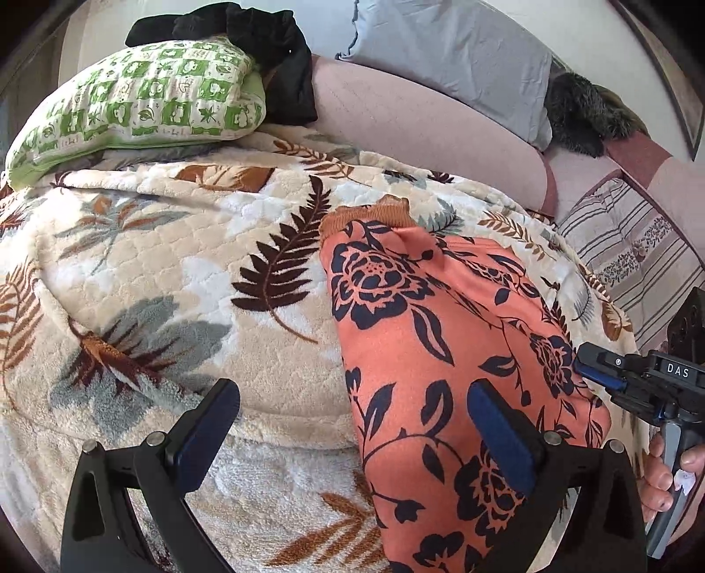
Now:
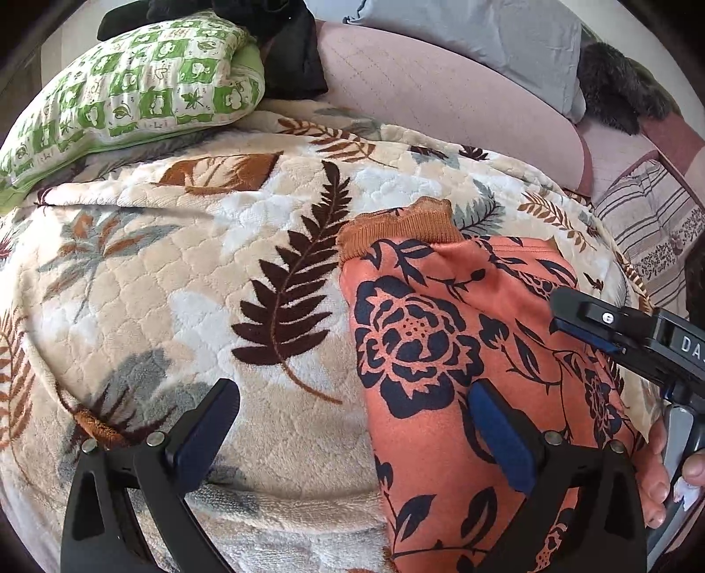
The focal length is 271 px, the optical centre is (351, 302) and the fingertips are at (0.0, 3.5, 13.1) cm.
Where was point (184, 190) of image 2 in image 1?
[198, 185]
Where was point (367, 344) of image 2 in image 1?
[340, 286]
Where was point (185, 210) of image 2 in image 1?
[197, 201]
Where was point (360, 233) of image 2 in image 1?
[337, 219]
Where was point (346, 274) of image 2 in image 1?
[325, 247]
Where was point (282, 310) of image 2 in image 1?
[272, 275]
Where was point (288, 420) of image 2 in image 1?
[272, 352]
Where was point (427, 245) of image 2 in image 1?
[387, 226]
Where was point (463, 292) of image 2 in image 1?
[415, 266]
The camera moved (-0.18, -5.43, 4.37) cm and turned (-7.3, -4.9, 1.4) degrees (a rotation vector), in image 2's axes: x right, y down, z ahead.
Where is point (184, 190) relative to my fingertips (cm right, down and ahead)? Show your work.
Same point in image 1: (198, 185)
Lens distortion: too large to triangulate
Depth ≈ 19.1 cm
Right of the camera ≈ -14.8 cm
Down from the camera ≈ -9.9 cm
Offset = (right, down, depth) − fingertips = (-14.8, -9.9, 19.1) − (0.0, 3.5, 13.1) = (-14.8, -13.4, 6.0) cm
Would closing now pinch that exact spot? no
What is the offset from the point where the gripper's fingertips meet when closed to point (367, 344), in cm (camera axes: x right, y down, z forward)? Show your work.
Same point in image 1: (340, 286)
Lens distortion: small
Corrected for the turn = (340, 286) rotated by (7.3, 4.9, -1.4) degrees = (362, 251)
Shift in y = 251 − 344 = -93 px
Pixels from centre = 251 − 302 = -51 px
Depth = (focal length × move down − pixels from centre × move ahead) ÷ shift = (271 × (-5.43) − (-51) × 4.37) ÷ (-93) = (-1471.53 − (-222.87)) ÷ (-93) = -1248.66 ÷ (-93) = 13.4 cm
Right of the camera = (x − centre x) × depth ÷ focal length = (367 − 351) × 13.4 ÷ 271 = 0.8 cm
Down from the camera = (y − centre y) × depth ÷ focal length = (344 − 302) × 13.4 ÷ 271 = 2.1 cm
Offset = (right, down, depth) − fingertips = (0.8, 2.1, 13.4) − (0.0, 3.5, 13.1) = (0.8, -1.4, 0.3) cm
Would closing now pinch that exact spot? maybe
